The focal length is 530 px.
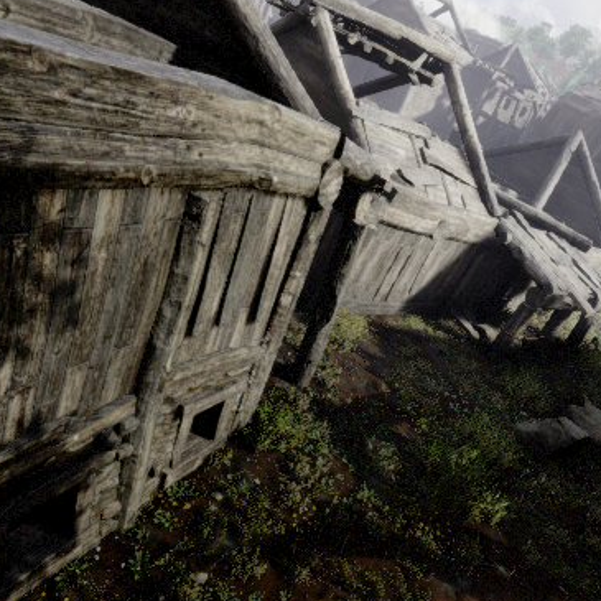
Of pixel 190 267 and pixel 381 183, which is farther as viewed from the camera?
pixel 381 183

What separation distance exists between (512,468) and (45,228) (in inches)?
388

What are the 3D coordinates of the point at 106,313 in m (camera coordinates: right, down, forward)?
(-1.58, 0.11, 4.39)

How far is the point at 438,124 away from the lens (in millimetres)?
40491

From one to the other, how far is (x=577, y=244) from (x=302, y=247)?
13.7 metres

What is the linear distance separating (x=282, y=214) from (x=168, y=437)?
9.94 feet

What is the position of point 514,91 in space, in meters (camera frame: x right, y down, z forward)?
(16.35, -15.88, 39.65)

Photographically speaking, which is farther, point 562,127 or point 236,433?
point 562,127

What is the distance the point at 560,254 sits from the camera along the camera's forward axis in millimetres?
15206

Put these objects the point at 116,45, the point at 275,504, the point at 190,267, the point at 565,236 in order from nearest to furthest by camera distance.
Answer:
the point at 190,267
the point at 116,45
the point at 275,504
the point at 565,236

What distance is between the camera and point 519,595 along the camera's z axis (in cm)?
768

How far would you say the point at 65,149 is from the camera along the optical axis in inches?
128

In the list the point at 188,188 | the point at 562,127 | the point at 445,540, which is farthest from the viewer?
the point at 562,127

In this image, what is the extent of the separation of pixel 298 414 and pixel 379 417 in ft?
6.01

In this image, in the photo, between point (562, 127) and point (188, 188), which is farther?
point (562, 127)

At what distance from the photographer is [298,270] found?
23.1 feet

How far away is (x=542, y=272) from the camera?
13.6m

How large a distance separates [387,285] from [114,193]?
10289 millimetres

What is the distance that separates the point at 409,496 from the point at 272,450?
2.41 metres

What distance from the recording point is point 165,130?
12.9 feet

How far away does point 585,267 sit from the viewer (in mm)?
16139

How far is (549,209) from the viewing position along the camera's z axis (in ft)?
73.7

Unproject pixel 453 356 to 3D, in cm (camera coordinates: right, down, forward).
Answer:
(403, 148, 1361)
